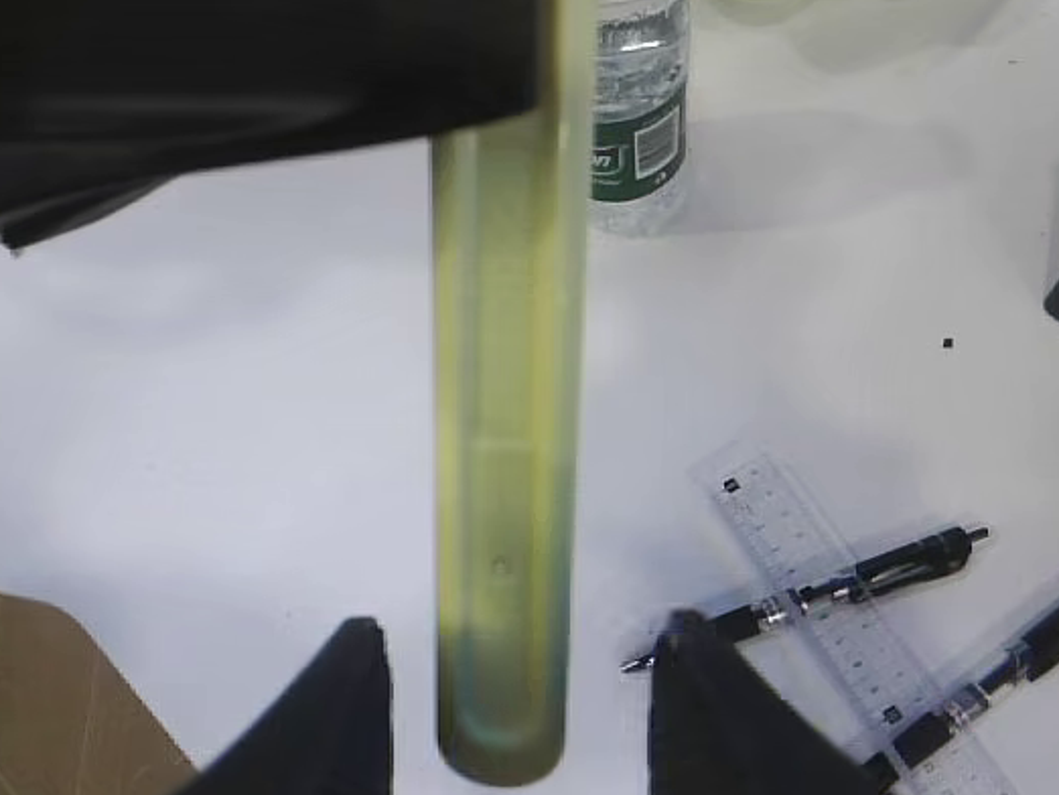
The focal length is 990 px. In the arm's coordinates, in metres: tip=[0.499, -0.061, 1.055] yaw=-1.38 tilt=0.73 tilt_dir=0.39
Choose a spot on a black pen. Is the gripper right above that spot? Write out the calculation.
Black pen: pixel (938, 554)
Spot straight below the gripper: (623, 696)
Error right in the picture ≈ 0.119 m
Error up in the picture ≈ 0.049 m
Picture right, in the arm's axes = (cos(yaw), sin(yaw)) = (cos(-1.38), sin(-1.38)) = (0.190, -0.982)
Picture up, in the arm's axes = (-sin(yaw), cos(yaw)) = (0.982, 0.190)
Move = error right × picture right + error up × picture up = 0.119 × (0.190, -0.982) + 0.049 × (0.982, 0.190) = (0.071, -0.108) m
Target = tip + move = (0.499, -0.061) + (0.071, -0.108) = (0.570, -0.169) m
Length of the move = √(0.071² + (-0.108)²) = 0.129 m
Lined up (within 0.02 m)? 0.129 ≥ 0.02, so no
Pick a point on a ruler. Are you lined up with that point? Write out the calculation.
Ruler: pixel (960, 787)
Spot straight below the gripper: (623, 696)
Error right in the picture ≈ 0.116 m
Error up in the picture ≈ -0.033 m
Picture right, in the arm's axes = (cos(yaw), sin(yaw)) = (cos(-1.38), sin(-1.38)) = (0.190, -0.982)
Picture up, in the arm's axes = (-sin(yaw), cos(yaw)) = (0.982, 0.190)
Move = error right × picture right + error up × picture up = 0.116 × (0.190, -0.982) + (-0.033) × (0.982, 0.190) = (-0.010, -0.120) m
Target = tip + move = (0.499, -0.061) + (-0.010, -0.120) = (0.489, -0.181) m
Length of the move = √((-0.010)² + (-0.120)²) = 0.120 m
Lined up (within 0.02 m)? 0.120 ≥ 0.02, so no
